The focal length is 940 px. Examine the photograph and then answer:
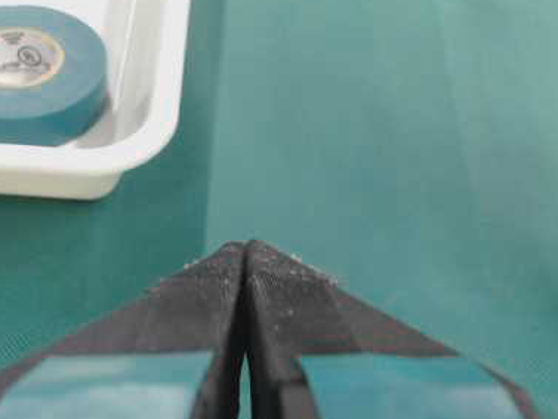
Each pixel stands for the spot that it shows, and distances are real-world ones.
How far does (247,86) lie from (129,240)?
9.9 cm

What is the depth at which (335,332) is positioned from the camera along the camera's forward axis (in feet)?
0.346

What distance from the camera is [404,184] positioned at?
1.174 feet

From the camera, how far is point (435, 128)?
384 millimetres

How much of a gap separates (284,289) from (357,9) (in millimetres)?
335

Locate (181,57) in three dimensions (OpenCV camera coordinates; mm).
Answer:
(-35, -55, 340)

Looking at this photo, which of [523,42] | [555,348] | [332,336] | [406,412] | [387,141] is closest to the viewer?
[406,412]

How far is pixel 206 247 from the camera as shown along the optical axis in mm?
321

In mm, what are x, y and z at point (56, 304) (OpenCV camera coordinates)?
(-71, 30, 296)

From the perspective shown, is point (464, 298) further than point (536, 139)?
No

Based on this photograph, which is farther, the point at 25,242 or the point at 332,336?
the point at 25,242

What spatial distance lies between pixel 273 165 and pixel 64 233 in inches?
3.32

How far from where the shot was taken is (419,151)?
0.372m

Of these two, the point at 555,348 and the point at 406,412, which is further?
the point at 555,348

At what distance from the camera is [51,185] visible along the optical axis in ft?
1.016

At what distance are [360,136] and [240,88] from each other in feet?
0.176

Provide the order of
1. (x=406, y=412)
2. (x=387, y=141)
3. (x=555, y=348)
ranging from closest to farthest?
(x=406, y=412) → (x=555, y=348) → (x=387, y=141)

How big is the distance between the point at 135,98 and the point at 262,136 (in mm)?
51

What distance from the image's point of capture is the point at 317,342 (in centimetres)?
10.2

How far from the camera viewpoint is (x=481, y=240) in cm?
34.2

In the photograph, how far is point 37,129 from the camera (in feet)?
1.078

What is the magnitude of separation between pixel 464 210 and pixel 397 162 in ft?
0.107

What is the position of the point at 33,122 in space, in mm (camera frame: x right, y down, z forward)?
(-86, -31, 326)
